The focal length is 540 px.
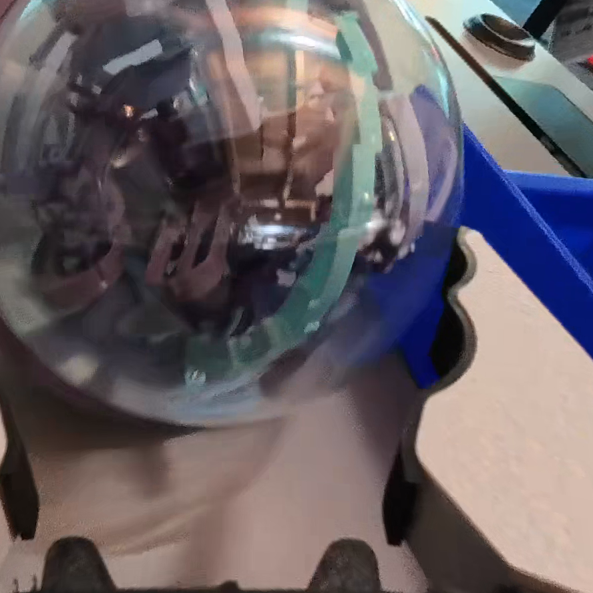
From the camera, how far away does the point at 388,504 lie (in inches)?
3.39

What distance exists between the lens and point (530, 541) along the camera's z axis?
68mm

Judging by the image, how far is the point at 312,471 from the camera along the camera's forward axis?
8.70 inches

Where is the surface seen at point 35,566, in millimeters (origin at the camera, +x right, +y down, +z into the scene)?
(-82, 83, 161)

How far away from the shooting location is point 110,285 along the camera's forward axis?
0.12 meters

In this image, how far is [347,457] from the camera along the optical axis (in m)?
0.23

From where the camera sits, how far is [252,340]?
12.7 cm

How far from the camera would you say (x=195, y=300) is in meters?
0.12

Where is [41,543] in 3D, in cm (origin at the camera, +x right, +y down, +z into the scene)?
(-8.2, 7.8, 16.5)

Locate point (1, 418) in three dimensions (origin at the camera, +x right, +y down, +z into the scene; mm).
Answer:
(-42, 17, 71)

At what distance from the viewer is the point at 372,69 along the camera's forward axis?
12.5 centimetres

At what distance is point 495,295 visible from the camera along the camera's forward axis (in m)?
0.11
